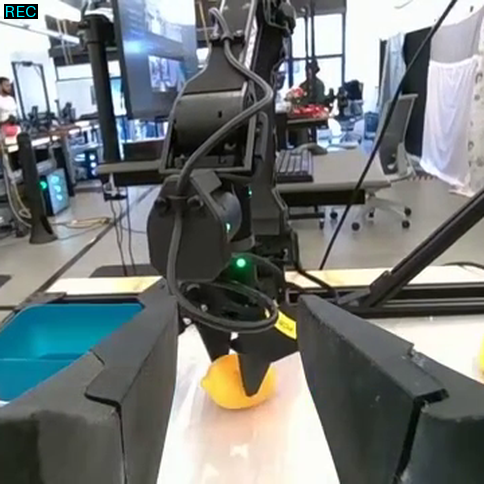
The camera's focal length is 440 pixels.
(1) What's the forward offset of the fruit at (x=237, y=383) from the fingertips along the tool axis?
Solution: 10.2 inches.
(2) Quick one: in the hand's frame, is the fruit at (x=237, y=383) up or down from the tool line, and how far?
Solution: Down: 8.5 inches.
